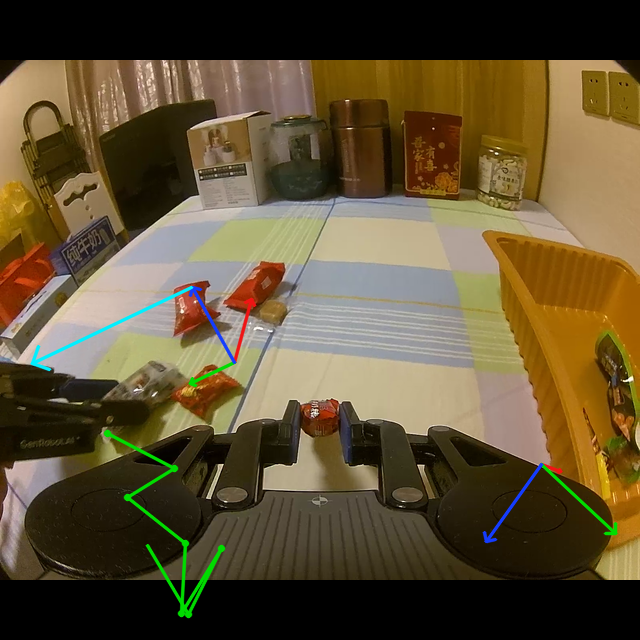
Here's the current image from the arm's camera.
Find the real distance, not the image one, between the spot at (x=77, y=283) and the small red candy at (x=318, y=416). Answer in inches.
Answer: 35.3 inches
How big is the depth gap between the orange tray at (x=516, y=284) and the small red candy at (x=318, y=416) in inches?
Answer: 1.9 inches
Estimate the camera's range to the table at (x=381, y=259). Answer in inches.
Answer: 13.3 inches
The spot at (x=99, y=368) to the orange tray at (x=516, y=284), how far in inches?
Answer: 14.7 inches
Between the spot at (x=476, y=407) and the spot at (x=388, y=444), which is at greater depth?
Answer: the spot at (x=476, y=407)
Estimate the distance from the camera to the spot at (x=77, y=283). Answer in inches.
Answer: 25.8 inches
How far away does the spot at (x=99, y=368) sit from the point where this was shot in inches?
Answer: 9.7 inches
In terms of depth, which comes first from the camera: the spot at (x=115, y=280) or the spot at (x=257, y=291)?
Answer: the spot at (x=257, y=291)
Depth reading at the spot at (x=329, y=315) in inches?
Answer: 10.6 inches
